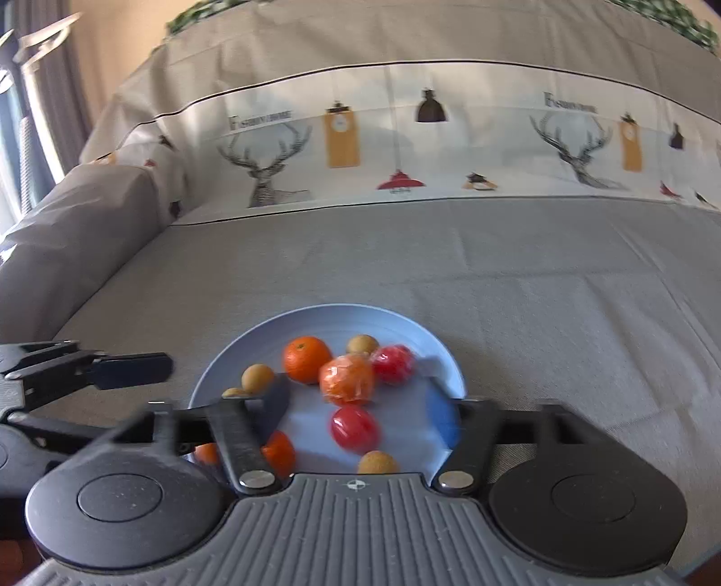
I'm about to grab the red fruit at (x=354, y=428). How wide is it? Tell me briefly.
About 3.3 cm.

